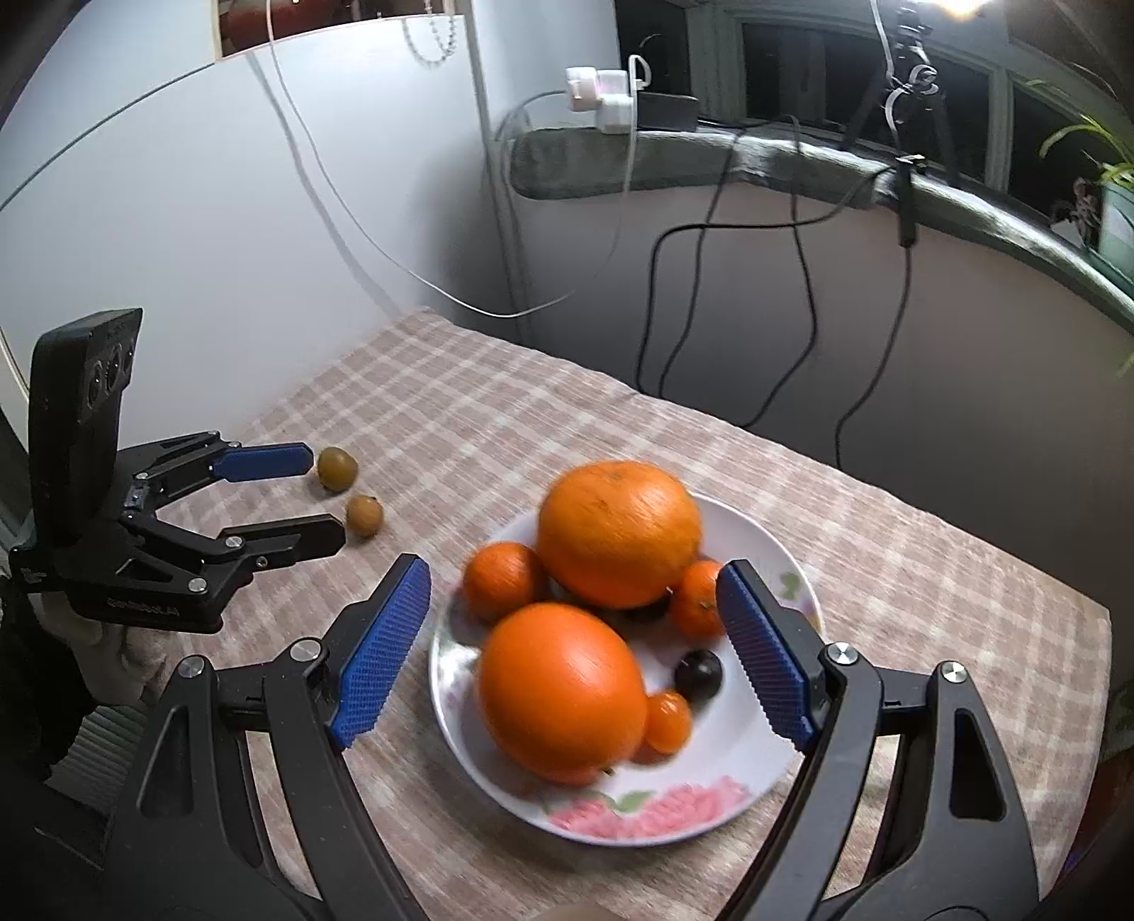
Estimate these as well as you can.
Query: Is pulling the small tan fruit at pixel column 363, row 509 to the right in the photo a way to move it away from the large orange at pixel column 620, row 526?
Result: No.
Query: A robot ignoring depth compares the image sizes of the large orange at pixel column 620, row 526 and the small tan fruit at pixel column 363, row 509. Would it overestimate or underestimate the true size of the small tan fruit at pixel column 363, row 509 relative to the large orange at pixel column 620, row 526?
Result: Underestimate.
